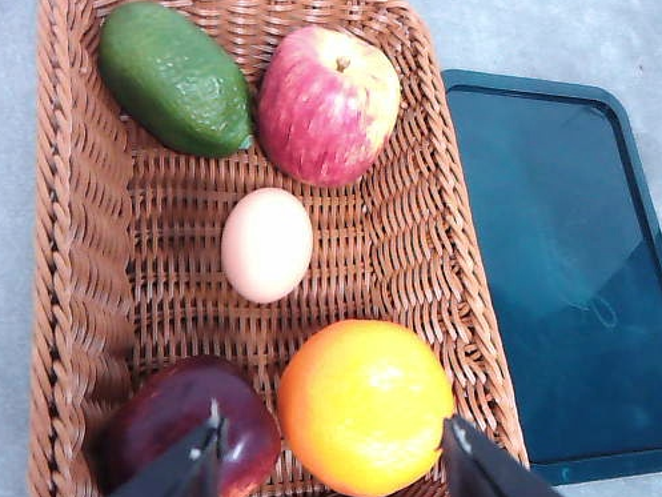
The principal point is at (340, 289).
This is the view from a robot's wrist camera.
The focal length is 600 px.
1. From the gripper camera's point of view, where exactly is the red apple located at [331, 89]? Please answer with x, y, z in m using the axes x right, y down, z forward.
(-0.005, -0.093, 0.282)
2. Can you work out the 3D position of the egg relative to the camera? Please use x right, y down, z forward and give the numbers in m.
(-0.035, -0.021, 0.279)
